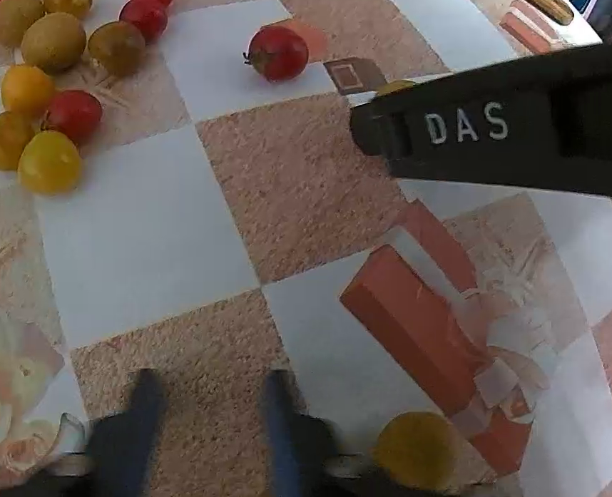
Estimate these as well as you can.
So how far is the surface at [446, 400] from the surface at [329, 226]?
7.1 cm

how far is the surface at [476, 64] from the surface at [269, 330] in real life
17.4 cm

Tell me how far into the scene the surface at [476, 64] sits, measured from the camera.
20.5 cm

